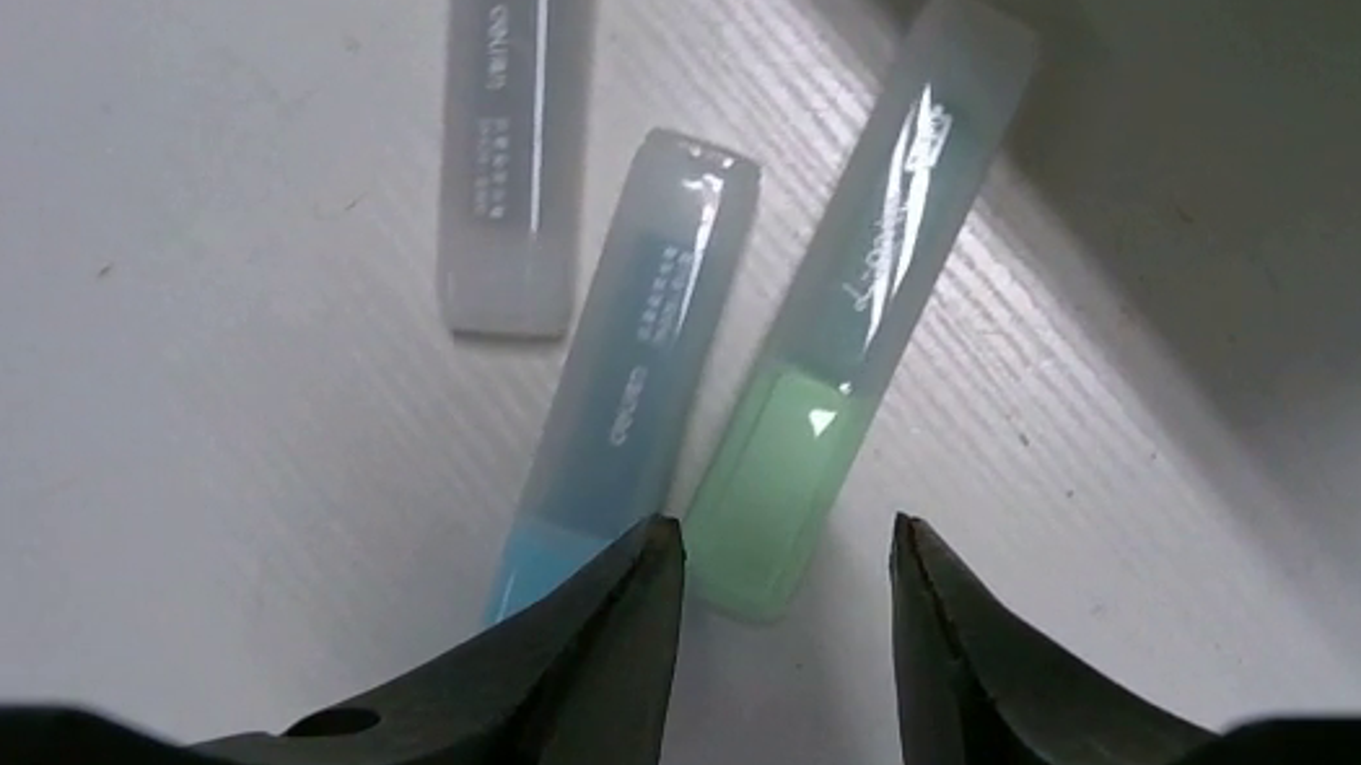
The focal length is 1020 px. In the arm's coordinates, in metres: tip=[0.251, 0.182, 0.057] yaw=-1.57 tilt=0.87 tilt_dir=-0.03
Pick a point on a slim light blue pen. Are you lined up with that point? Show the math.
Slim light blue pen: pixel (605, 460)
Where the gripper would land, going straight down: (785, 515)
Offset right in the image ≈ -0.033 m
Offset up in the image ≈ 0.010 m
Image right, in the arm's axes = (cos(yaw), sin(yaw)) = (cos(-1.57), sin(-1.57)) = (0.001, -1.000)
Image up, in the arm's axes = (-sin(yaw), cos(yaw)) = (1.000, 0.001)
Move = offset right × image right + offset up × image up = -0.033 × (0.001, -1.000) + 0.010 × (1.000, 0.001) = (0.010, 0.033) m
Target = tip + move = (0.251, 0.182) + (0.010, 0.033) = (0.261, 0.215) m
Distance to move = √(0.010² + 0.033²) = 0.034 m
Lined up (within 0.02 m)? 0.034 ≥ 0.02, so no
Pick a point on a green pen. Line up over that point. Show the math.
Green pen: pixel (944, 110)
Where the gripper would land, going straight down: (785, 515)
Offset right in the image ≈ 0.029 m
Offset up in the image ≈ 0.075 m
Image right, in the arm's axes = (cos(yaw), sin(yaw)) = (cos(-1.57), sin(-1.57)) = (0.001, -1.000)
Image up, in the arm's axes = (-sin(yaw), cos(yaw)) = (1.000, 0.001)
Move = offset right × image right + offset up × image up = 0.029 × (0.001, -1.000) + 0.075 × (1.000, 0.001) = (0.075, -0.029) m
Target = tip + move = (0.251, 0.182) + (0.075, -0.029) = (0.326, 0.153) m
Distance to move = √(0.075² + (-0.029)²) = 0.080 m
Already lined up (within 0.02 m)? 0.080 ≥ 0.02, so no
